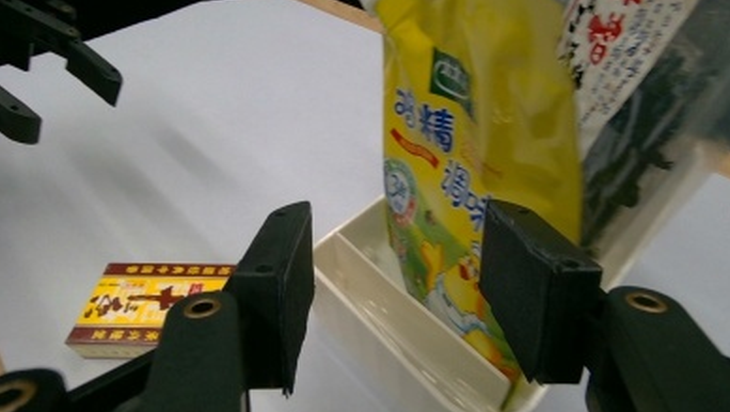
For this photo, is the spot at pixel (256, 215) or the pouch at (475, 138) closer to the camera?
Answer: the pouch at (475, 138)
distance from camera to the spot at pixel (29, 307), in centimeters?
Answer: around 28.9 cm
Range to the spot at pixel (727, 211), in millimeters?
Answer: around 338 mm
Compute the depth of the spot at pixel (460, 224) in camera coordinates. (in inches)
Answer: around 7.3 in
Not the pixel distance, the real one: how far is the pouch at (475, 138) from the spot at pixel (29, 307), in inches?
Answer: around 12.8 in
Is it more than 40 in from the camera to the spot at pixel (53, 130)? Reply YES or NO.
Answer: NO
